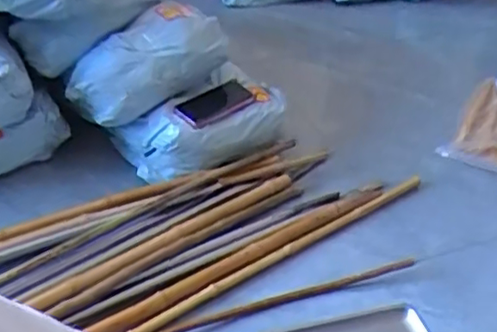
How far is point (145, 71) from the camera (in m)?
1.24
